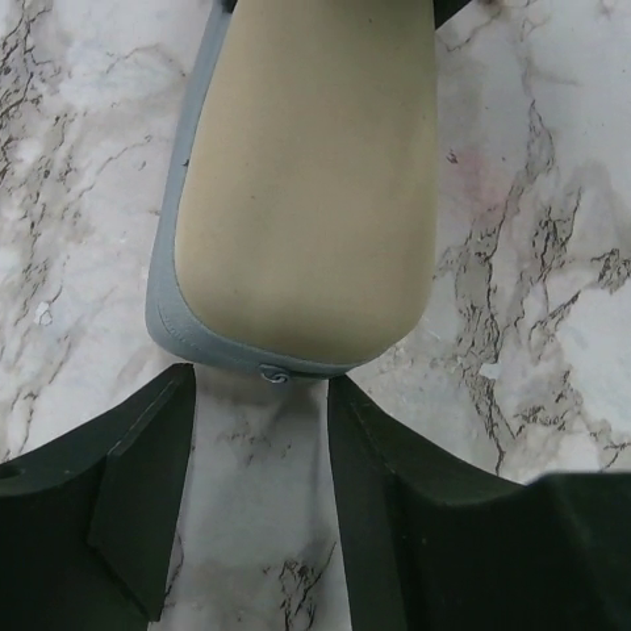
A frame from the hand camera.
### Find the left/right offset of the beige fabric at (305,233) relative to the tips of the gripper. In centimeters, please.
1.3 cm to the right

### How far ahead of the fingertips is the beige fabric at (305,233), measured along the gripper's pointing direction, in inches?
0.4 in

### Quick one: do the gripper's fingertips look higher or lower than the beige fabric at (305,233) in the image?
lower

